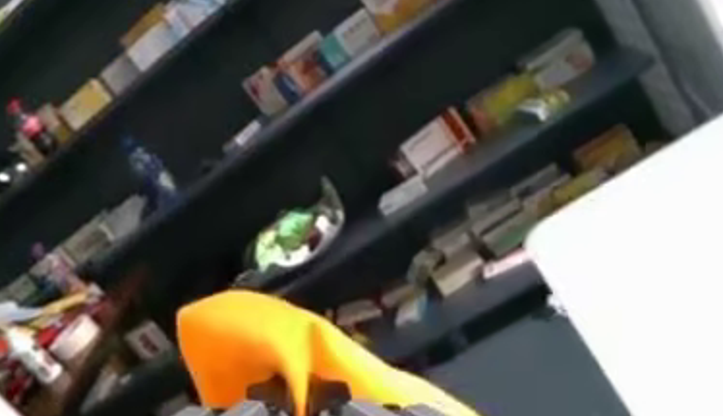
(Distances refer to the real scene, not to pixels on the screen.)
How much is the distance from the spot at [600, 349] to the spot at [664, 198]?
Around 15.4 centimetres.
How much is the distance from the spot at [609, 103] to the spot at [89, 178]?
Around 149.0 centimetres.
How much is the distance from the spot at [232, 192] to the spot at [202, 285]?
Around 33.2 centimetres.
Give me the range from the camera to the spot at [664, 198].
The spot at [664, 198] sits about 53.1 centimetres away.
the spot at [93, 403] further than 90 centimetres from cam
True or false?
True.
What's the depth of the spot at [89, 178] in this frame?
That's 189.3 centimetres.
